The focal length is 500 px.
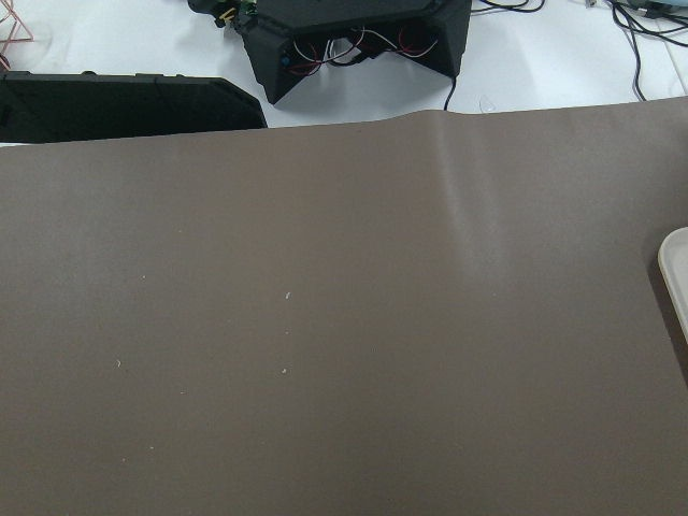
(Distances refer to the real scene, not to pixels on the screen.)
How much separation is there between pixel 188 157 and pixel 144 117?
0.303 feet

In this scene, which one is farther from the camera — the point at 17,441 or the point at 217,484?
the point at 17,441

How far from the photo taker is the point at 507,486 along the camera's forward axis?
1.271 feet

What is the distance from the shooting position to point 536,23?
0.738 metres

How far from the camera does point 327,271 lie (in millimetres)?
479

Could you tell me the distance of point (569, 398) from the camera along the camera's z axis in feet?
1.349

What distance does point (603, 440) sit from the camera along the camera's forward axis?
1.298 feet

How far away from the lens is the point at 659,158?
50.1cm

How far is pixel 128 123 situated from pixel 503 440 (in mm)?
537

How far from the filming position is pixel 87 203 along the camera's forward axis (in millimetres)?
538

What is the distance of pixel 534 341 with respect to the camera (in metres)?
0.433

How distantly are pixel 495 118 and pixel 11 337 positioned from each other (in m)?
0.536

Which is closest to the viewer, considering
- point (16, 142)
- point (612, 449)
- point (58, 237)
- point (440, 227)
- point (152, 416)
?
point (612, 449)

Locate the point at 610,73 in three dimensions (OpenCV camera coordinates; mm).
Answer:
(365, -258, 686)

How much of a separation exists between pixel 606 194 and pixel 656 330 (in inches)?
5.50

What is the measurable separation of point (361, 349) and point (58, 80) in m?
0.452

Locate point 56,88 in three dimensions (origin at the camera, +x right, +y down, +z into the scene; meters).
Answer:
(-0.328, -0.196, 0.567)

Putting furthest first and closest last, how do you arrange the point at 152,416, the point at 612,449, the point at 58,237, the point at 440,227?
the point at 58,237
the point at 440,227
the point at 152,416
the point at 612,449

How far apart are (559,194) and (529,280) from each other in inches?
3.95

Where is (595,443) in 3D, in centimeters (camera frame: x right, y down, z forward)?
(19.8, 14.5, 39.5)

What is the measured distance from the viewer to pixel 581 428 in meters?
0.400

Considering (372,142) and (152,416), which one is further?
(372,142)

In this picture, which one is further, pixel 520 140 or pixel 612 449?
pixel 520 140
